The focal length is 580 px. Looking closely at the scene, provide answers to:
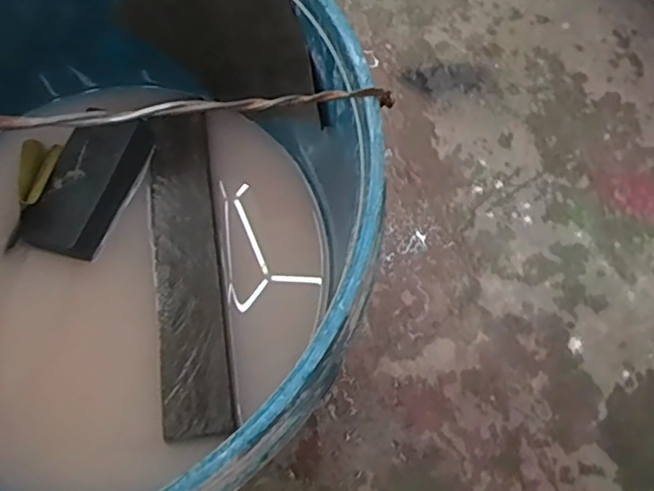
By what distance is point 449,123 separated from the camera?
62.3cm

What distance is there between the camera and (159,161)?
0.400m

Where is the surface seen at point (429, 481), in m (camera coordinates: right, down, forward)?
(0.086, 0.197, 0.495)

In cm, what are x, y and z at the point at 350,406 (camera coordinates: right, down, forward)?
(2.1, 14.0, 51.4)

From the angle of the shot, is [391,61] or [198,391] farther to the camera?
[391,61]

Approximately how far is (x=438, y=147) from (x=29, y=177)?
1.303 ft

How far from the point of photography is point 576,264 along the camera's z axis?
1.875 ft

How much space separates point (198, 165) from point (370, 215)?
215 mm

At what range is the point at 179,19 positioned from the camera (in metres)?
0.357

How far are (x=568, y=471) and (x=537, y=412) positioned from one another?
0.170 ft

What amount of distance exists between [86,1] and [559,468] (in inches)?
20.04

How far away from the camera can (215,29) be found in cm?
35.4

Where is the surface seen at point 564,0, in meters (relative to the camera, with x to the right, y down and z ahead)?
(0.288, -0.297, 0.697)

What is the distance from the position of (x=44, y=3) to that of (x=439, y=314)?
403 millimetres

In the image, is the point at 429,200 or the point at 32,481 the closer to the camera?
the point at 32,481

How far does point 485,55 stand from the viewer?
0.662m

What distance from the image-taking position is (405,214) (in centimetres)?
58.4

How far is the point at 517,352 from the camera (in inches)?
21.20

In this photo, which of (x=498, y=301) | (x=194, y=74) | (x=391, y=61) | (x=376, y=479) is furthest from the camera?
(x=391, y=61)

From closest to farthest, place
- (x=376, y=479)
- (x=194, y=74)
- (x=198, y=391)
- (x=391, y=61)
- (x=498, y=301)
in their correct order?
(x=198, y=391), (x=194, y=74), (x=376, y=479), (x=498, y=301), (x=391, y=61)

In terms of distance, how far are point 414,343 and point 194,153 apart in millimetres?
268

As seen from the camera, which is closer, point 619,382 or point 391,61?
point 619,382

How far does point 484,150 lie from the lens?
2.013ft
